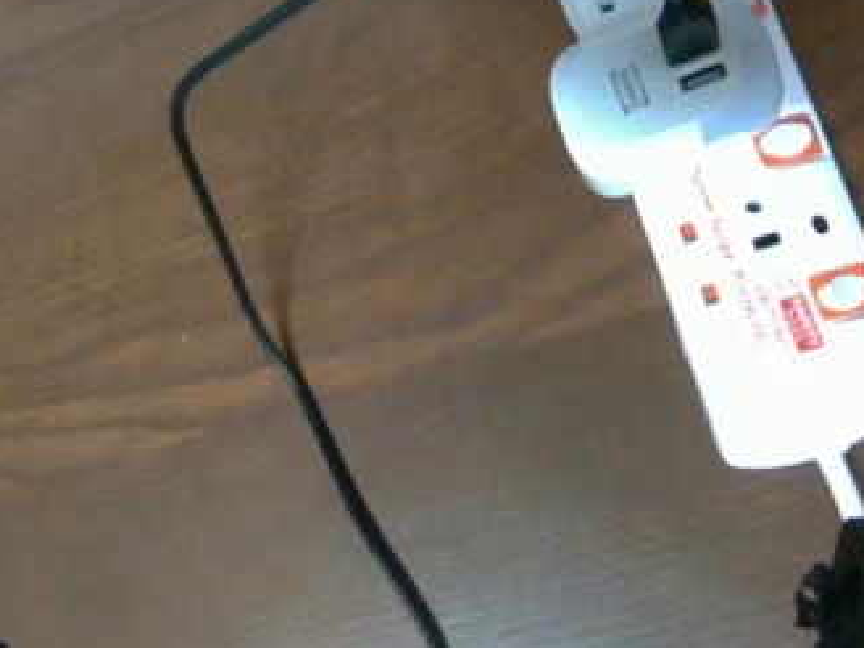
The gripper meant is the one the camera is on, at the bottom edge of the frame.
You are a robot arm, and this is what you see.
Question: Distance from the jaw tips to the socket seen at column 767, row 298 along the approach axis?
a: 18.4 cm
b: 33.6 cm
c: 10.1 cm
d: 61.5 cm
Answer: a

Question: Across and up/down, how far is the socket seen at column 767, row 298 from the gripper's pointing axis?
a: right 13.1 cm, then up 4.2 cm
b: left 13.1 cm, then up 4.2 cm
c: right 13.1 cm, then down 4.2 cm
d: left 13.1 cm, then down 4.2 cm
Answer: c

